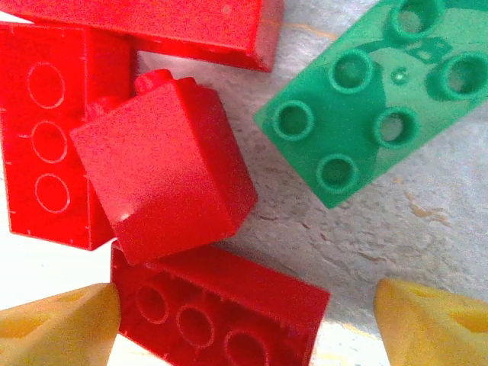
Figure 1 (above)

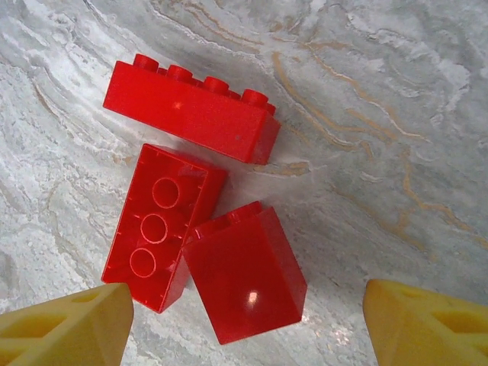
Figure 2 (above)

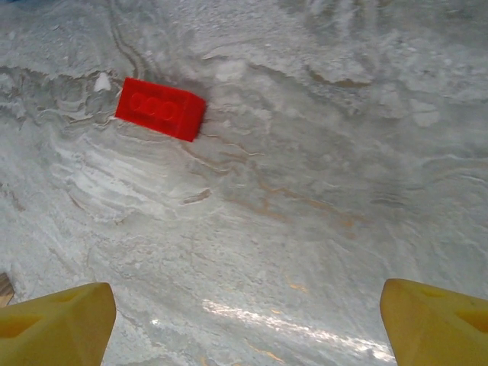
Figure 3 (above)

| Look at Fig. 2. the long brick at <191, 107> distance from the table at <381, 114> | 7.4 cm. |
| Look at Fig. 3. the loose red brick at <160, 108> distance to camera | 20.6 cm. |
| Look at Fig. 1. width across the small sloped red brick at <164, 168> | 4.1 cm. |
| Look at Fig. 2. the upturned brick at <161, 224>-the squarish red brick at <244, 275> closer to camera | The squarish red brick. |
